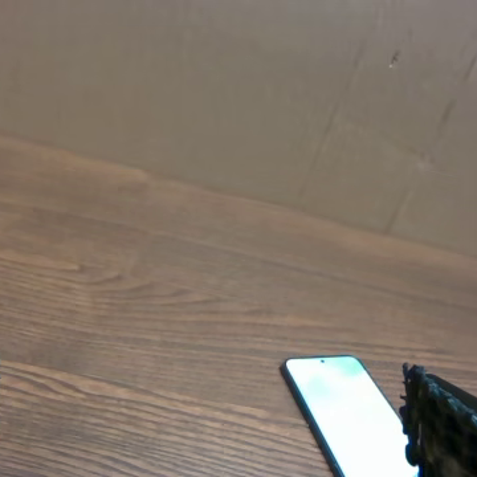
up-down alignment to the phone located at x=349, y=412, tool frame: Down: 183 millimeters.
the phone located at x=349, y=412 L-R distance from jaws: Right: 108 millimeters.
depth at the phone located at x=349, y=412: 317 millimeters.
